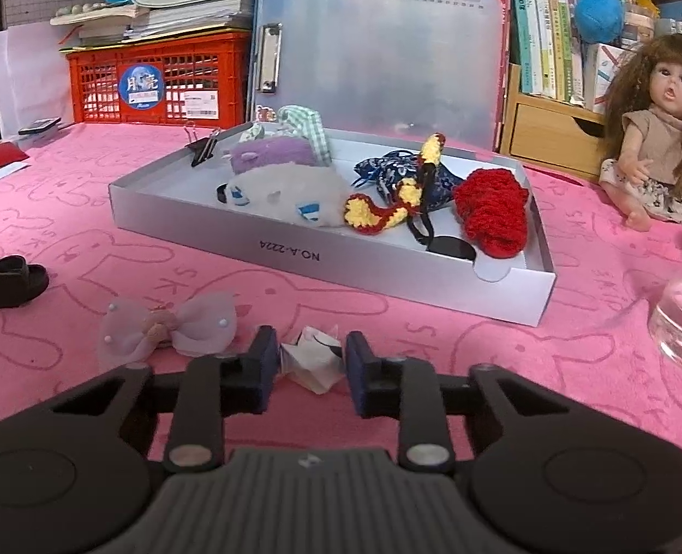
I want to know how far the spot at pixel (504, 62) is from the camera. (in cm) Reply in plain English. 42.6 centimeters, roughly.
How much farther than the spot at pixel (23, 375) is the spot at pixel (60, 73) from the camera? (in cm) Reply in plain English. Close to 39.9 centimeters.
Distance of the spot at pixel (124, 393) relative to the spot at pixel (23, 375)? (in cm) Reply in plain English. That's roughly 13.5 centimeters.
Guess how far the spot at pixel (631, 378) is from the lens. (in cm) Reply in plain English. About 17.4 centimeters from the camera.
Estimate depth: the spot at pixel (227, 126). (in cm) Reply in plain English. About 54.6 centimeters.
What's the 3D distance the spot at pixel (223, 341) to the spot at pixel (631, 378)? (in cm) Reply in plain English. Looks like 21.0 centimeters.
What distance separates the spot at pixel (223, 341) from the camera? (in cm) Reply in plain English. I'd say 17.0 centimeters.
